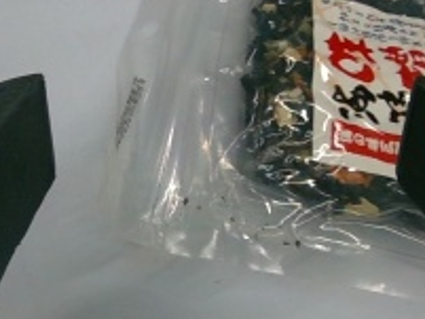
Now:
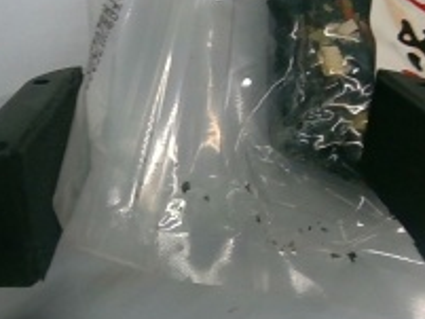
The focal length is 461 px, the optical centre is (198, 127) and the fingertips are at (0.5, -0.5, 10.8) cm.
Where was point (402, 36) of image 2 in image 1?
[335, 96]
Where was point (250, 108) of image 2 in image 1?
[224, 150]
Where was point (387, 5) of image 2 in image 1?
[325, 75]
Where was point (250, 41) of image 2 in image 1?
[227, 106]
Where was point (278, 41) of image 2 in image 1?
[246, 105]
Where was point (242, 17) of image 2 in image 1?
[222, 91]
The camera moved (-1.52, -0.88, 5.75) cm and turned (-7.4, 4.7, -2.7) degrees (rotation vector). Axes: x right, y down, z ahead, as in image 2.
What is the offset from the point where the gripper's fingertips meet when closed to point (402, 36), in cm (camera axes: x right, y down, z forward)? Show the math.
In image 1: (335, 96)
Lens distortion: small
Without the rotation = (335, 96) rotated by (7.4, -4.7, 2.7) degrees = (299, 42)
Disparity in x = 299 - 402 = -103 px
Pixels from centre = 299 - 198 = 101 px
Depth = (focal length * move right - pixels from centre * move ahead) / disparity = (461 * (-1.52) - 101 * 5.75) / (-103) = (-700.72 - 580.75) / (-103) = -1281.47 / (-103) = 12.4 cm
Right of the camera = (x - centre x) * depth / focal length = (402 - 198) * 12.4 / 461 = 5.5 cm
Down from the camera = (y - centre y) * depth / focal length = (36 - 127) * 12.4 / 461 = -2.4 cm
Offset = (right, down, depth) - fingertips = (5.5, -2.4, 12.4) - (0.5, -0.5, 10.8) = (5.0, -1.9, 1.6) cm
Would the fingertips close on that exact spot? no
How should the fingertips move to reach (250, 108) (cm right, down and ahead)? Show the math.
In image 1: (224, 150)
Lens distortion: small
Without the rotation = (224, 150) rotated by (7.4, -4.7, 2.7) degrees = (186, 91)
Disparity in x = 186 - 250 = -64 px
Pixels from centre = 186 - 198 = -12 px
Depth = (focal length * move right - pixels from centre * move ahead) / disparity = (461 * (-1.52) - (-12) * 5.75) / (-64) = (-700.72 - (-69)) / (-64) = -631.72 / (-64) = 9.9 cm
Right of the camera = (x - centre x) * depth / focal length = (250 - 198) * 9.9 / 461 = 1.1 cm
Down from the camera = (y - centre y) * depth / focal length = (108 - 127) * 9.9 / 461 = -0.4 cm
Offset = (right, down, depth) - fingertips = (1.1, -0.4, 9.9) - (0.5, -0.5, 10.8) = (0.6, 0.1, -0.9) cm
Would the fingertips close on that exact spot? yes
